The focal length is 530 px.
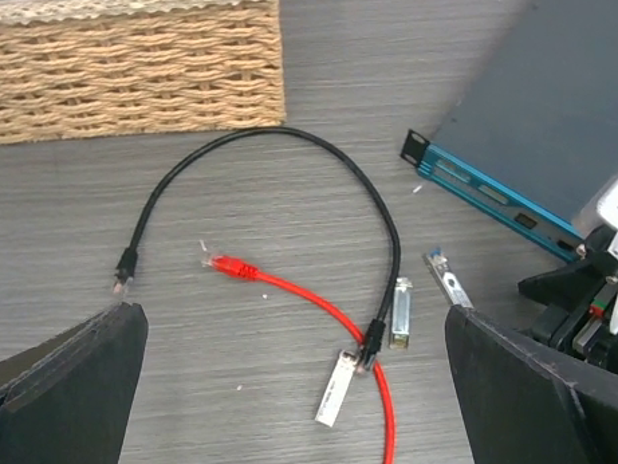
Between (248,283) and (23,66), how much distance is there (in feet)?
0.755

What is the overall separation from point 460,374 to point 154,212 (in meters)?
0.351

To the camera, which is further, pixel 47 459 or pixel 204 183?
pixel 204 183

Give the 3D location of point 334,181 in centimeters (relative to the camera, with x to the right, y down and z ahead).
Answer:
(2.2, -4.3, 45.4)

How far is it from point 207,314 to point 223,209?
9.0cm

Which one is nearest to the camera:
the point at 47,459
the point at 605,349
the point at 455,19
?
the point at 47,459

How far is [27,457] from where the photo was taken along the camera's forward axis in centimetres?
8.4

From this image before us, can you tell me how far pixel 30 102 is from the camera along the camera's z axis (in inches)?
16.45

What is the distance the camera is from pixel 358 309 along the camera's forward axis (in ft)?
1.340

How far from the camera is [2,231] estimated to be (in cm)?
43.0

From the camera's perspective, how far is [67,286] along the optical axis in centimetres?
41.2

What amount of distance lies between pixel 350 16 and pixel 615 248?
0.381 metres

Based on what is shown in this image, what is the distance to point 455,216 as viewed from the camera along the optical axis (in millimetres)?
443

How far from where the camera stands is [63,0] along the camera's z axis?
333mm

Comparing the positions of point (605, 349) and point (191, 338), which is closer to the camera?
point (605, 349)

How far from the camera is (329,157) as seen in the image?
464 mm

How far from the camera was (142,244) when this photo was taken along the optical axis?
427 mm

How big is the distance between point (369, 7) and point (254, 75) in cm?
19.2

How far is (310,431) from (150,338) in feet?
0.453

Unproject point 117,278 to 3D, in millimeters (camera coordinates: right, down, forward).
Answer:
(-146, 35, 399)

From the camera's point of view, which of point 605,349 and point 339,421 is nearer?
point 605,349

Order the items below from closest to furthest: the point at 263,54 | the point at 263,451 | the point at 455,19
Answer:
the point at 263,451
the point at 263,54
the point at 455,19

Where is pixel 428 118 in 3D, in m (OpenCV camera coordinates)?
(0.108, -0.103, 0.483)
